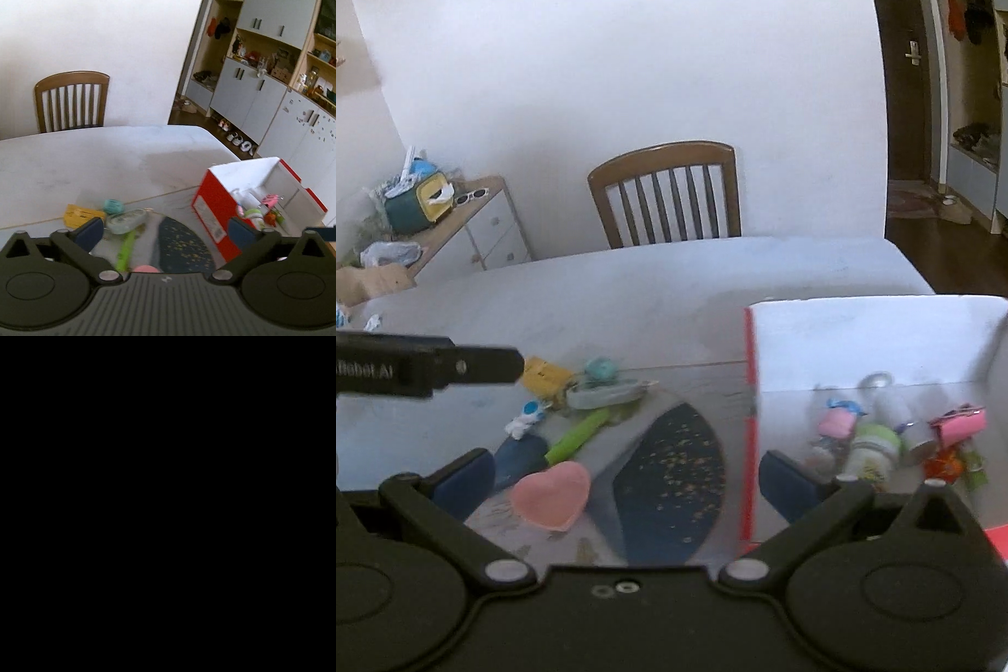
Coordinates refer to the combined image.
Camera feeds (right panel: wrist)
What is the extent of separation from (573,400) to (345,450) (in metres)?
0.388

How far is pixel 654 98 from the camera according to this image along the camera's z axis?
109.3 cm

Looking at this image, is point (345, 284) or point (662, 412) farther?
point (345, 284)

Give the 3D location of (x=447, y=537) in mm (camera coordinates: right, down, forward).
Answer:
(-40, 36, 59)

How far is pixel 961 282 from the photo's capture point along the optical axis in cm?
171.0

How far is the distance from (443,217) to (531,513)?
44.27 inches

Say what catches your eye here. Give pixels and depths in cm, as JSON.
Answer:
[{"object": "red-and-white box", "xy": [883, 345], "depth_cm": 36.0}]

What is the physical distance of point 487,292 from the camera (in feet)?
2.291

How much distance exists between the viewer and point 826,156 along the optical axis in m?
1.173

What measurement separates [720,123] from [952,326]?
1.038 metres

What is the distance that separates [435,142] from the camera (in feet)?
3.819

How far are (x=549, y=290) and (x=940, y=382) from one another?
1.927ft

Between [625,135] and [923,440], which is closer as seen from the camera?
[923,440]

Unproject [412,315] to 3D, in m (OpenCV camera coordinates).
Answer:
(-0.520, -0.049, 0.702)

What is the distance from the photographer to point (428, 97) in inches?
41.22

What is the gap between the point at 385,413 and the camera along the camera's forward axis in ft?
1.613

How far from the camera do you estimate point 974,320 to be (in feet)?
1.060

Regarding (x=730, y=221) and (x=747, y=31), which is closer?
(x=747, y=31)
